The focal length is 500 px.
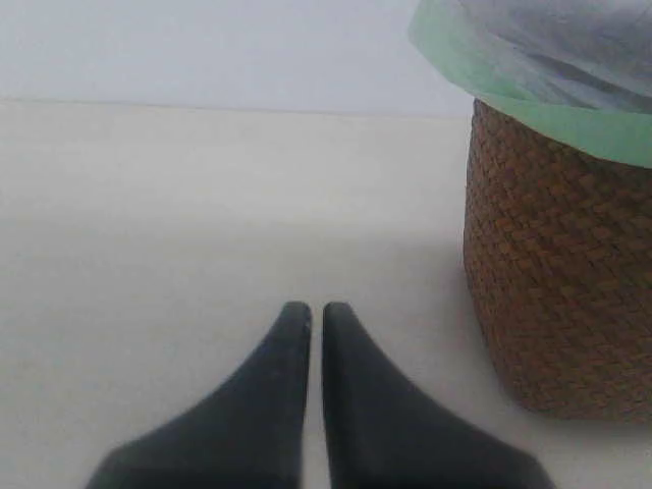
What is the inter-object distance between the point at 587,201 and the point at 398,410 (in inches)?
6.66

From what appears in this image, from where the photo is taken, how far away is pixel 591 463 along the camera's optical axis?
279 millimetres

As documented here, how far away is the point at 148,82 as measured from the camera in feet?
2.127

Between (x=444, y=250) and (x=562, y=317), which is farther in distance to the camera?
(x=444, y=250)

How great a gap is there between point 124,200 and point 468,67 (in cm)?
37.0

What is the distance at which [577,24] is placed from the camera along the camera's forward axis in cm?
18.3

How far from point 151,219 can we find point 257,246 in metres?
0.106

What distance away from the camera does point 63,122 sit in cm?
62.1

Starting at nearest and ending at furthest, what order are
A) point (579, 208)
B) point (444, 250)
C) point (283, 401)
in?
point (283, 401)
point (579, 208)
point (444, 250)

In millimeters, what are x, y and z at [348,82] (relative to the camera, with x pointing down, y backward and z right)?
(-178, -638, 32)

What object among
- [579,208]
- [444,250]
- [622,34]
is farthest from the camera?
[444,250]

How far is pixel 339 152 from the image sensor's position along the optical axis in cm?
58.1

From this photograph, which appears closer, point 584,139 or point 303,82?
point 584,139

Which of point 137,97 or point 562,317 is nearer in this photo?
point 562,317

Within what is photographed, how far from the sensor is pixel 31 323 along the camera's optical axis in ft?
1.173

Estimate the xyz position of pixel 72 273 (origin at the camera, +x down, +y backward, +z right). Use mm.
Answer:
(41, -400, -199)

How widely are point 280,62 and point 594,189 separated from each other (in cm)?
48.9

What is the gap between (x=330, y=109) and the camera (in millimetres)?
661

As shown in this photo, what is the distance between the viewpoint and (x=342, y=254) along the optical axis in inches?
16.83

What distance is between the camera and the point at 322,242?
439 mm

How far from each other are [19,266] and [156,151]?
20.7cm

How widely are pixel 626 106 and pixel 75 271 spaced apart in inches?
15.18

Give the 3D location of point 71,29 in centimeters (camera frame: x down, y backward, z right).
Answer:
(-23.4, -61.5, -30.6)
